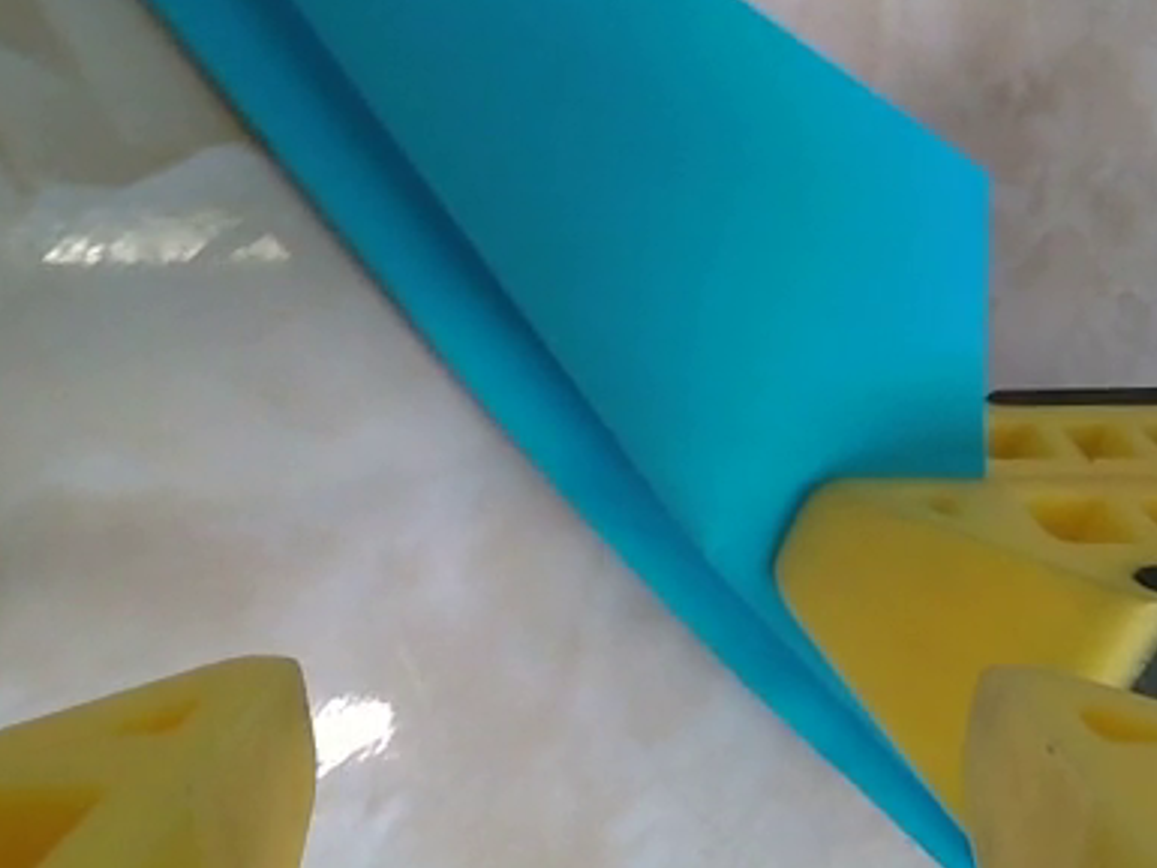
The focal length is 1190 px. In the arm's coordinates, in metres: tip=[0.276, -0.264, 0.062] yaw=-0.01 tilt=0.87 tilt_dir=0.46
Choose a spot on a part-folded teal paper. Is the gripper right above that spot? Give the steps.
Part-folded teal paper: pixel (689, 256)
Spot straight below the gripper: (316, 575)
Gap right in the picture ≈ 0.024 m
Gap up in the picture ≈ 0.035 m
Picture right, in the arm's axes = (cos(yaw), sin(yaw)) = (cos(-0.01), sin(-0.01)) = (1.000, -0.010)
Picture up, in the arm's axes = (-sin(yaw), cos(yaw)) = (0.010, 1.000)
Move = gap right × picture right + gap up × picture up = 0.024 × (1.000, -0.010) + 0.035 × (0.010, 1.000) = (0.024, 0.035) m
Goal = tip + move = (0.276, -0.264) + (0.024, 0.035) = (0.300, -0.229) m
Distance to move = √(0.024² + 0.035²) = 0.042 m
Lined up (within 0.02 m)? 0.042 ≥ 0.02, so no
